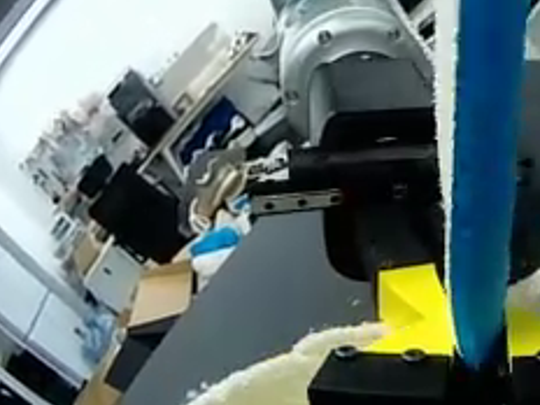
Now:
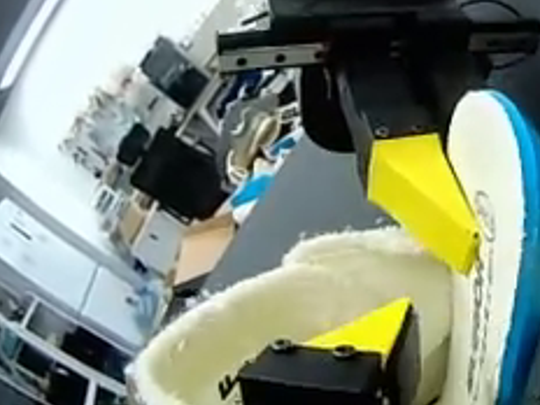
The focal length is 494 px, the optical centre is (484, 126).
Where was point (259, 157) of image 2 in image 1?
[222, 208]
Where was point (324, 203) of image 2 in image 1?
[303, 285]
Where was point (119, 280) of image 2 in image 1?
[69, 309]
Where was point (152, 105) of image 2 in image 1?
[116, 139]
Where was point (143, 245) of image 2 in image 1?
[95, 278]
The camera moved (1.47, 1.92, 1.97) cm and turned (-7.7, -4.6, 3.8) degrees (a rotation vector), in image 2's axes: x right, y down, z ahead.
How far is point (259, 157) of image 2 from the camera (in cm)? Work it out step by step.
Same point in image 1: (222, 208)
Lens distortion: too large to triangulate
Depth by eye ≈ 136.5 cm
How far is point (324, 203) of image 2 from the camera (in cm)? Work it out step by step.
Same point in image 1: (303, 285)
Lens distortion: too large to triangulate
Depth by eye ≈ 41.4 cm
